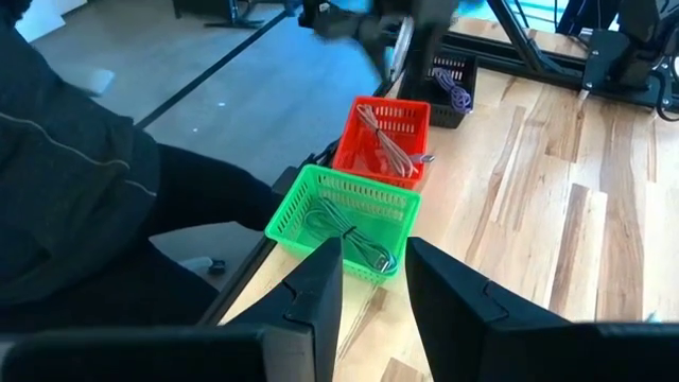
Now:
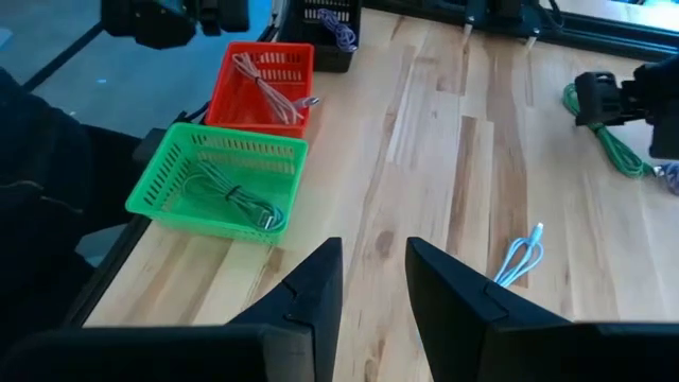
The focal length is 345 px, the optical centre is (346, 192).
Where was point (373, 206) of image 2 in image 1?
[474, 262]
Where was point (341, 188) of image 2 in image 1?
[443, 240]
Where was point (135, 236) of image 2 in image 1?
[262, 255]
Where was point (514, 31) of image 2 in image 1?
[637, 99]
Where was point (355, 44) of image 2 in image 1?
[470, 106]
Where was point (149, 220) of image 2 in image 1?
[274, 244]
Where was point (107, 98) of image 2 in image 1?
[224, 119]
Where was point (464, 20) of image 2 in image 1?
[580, 86]
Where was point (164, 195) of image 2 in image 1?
[291, 225]
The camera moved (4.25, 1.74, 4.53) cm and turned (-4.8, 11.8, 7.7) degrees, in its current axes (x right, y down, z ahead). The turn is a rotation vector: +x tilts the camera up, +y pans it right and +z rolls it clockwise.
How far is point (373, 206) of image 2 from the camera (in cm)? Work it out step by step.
Match in image 1: (474, 262)
Lens distortion: small
Corrected for the turn = (474, 262) rotated by (4.8, -11.8, -7.7) degrees = (403, 217)
Parallax in x = 403 - 373 = 30 px
Pixels from centre = 403 - 346 = 57 px
Depth = (focal length * move right - pixels from centre * move ahead) / parallax = (345 * 4.25 - 57 * 4.53) / 30 = (1466.25 - 258.21) / 30 = 1208.04 / 30 = 40.3 cm
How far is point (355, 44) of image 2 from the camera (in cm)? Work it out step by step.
Match in image 1: (470, 106)
Lens distortion: small
Corrected for the turn = (470, 106) rotated by (4.8, -11.8, -7.7) degrees = (383, 68)
Parallax in x = 383 - 355 = 28 px
Pixels from centre = 383 - 346 = 37 px
Depth = (focal length * move right - pixels from centre * move ahead) / parallax = (345 * 4.25 - 37 * 4.53) / 28 = (1466.25 - 167.61) / 28 = 1298.64 / 28 = 46.4 cm
